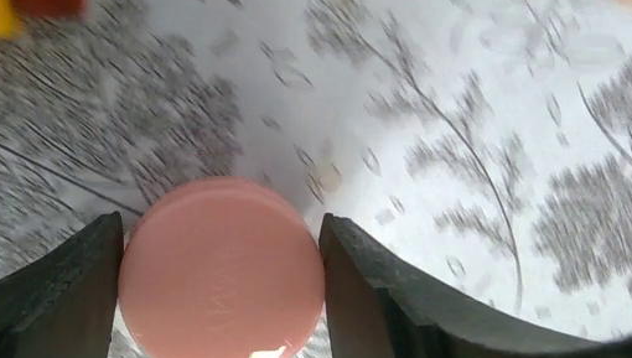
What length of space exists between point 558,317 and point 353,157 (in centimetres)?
10.6

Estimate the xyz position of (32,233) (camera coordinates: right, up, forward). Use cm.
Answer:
(-7.8, -1.5, 13.8)

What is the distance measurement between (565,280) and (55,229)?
0.174 m

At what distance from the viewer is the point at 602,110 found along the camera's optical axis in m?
0.186

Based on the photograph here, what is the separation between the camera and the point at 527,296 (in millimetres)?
201

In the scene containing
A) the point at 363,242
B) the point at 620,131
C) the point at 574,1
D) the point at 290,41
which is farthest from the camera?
the point at 620,131

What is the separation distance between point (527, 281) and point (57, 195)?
0.159 meters

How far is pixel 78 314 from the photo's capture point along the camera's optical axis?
0.090 metres

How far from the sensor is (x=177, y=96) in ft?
0.458

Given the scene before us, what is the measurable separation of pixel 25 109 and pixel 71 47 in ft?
0.066

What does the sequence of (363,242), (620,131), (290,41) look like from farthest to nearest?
(620,131) > (290,41) > (363,242)

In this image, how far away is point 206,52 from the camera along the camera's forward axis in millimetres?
138

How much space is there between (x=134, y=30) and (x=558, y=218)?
5.97 inches

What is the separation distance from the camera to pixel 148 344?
13.5cm

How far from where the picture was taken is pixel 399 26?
15.4 centimetres

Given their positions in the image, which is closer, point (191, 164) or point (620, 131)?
point (191, 164)

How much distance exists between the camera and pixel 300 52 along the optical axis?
0.482 ft

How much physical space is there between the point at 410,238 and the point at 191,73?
0.288ft

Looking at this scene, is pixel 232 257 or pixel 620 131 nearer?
pixel 232 257

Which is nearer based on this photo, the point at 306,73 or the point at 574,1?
the point at 306,73

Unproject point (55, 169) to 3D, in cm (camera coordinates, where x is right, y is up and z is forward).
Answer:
(-7.0, 0.3, 13.5)

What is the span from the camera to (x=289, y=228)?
138 millimetres

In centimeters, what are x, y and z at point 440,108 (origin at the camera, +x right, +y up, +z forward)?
(3.7, 2.1, 16.6)
